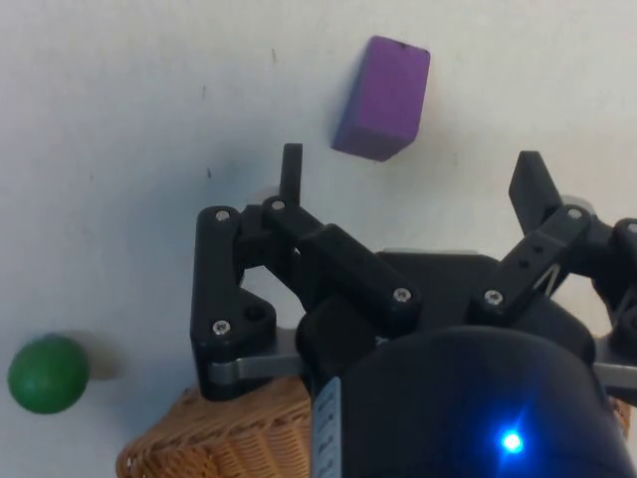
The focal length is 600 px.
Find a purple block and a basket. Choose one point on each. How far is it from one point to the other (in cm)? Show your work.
Purple block: at (383, 110), depth: about 25.7 cm
Basket: at (260, 427), depth: about 33.7 cm
Difference across the image: about 16.9 cm
Depth difference = 33.7 - 25.7 = 8.0 cm
Straight-line distance = sqrt(difference across the image^2 + depth difference^2) = sqrt(16.9^2 + 8.0^2) = 18.7 cm
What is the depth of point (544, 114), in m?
0.294
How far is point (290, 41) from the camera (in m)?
0.265
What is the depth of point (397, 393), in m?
0.110
